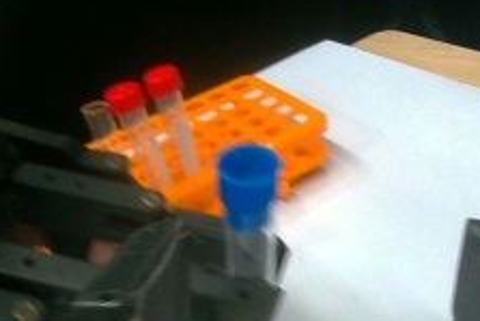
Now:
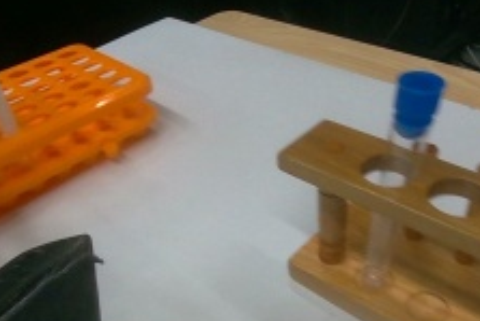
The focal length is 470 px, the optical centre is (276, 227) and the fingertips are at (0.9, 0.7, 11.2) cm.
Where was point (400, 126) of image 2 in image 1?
out of view
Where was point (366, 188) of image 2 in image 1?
out of view
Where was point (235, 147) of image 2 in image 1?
[412, 193]
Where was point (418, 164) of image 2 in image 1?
out of view
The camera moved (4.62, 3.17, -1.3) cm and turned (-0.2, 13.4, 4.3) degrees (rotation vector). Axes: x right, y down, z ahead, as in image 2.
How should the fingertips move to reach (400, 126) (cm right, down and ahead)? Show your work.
In image 1: out of view, so can't triangulate
Depth ≈ 16.6 cm
Right of the camera = (x − centre x) × depth ÷ focal length = (400 − 276) × 16.6 ÷ 470 = 4.4 cm
Down from the camera = (y − centre y) × depth ÷ focal length = (126 − 227) × 16.6 ÷ 470 = -3.6 cm
From the fingertips = (right, down, depth) − fingertips = (4.4, -3.6, 16.6) − (0.9, 0.7, 11.2) = (3.5, -4.3, 5.4) cm
If I closed now, would that point be between the fingertips? no
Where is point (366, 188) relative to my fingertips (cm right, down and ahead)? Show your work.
In image 1: out of view, so can't triangulate
Depth ≈ 18.1 cm
Right of the camera = (x − centre x) × depth ÷ focal length = (366 − 276) × 18.1 ÷ 470 = 3.5 cm
Down from the camera = (y − centre y) × depth ÷ focal length = (188 − 227) × 18.1 ÷ 470 = -1.5 cm
From the fingertips = (right, down, depth) − fingertips = (3.5, -1.5, 18.1) − (0.9, 0.7, 11.2) = (2.6, -2.2, 6.9) cm
If I closed now, would that point be between the fingertips? no
